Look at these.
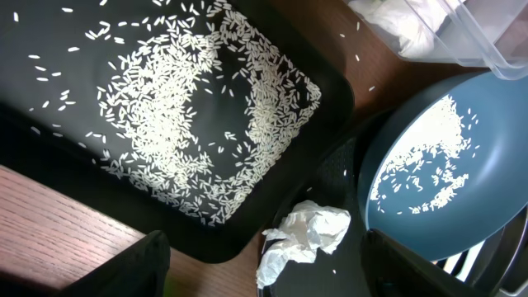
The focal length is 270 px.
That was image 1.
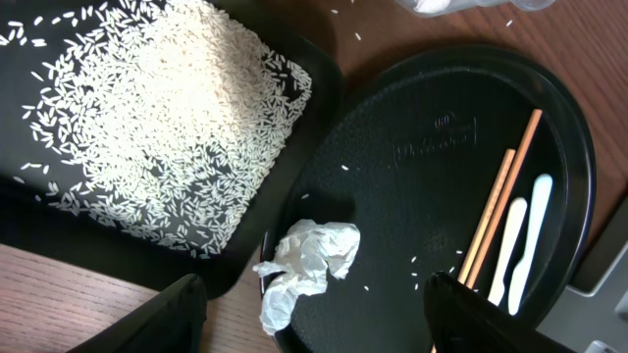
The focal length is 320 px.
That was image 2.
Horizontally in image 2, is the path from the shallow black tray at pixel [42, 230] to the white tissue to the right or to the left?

right

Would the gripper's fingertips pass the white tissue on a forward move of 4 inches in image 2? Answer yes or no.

no

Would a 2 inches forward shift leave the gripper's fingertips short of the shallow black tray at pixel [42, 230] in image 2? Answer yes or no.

yes

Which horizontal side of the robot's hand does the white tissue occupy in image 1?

right

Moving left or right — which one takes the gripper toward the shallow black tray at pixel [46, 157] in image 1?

left

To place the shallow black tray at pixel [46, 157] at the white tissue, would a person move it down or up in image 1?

down

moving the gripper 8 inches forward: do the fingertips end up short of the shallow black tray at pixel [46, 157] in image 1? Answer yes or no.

no

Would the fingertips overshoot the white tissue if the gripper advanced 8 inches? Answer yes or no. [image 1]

yes

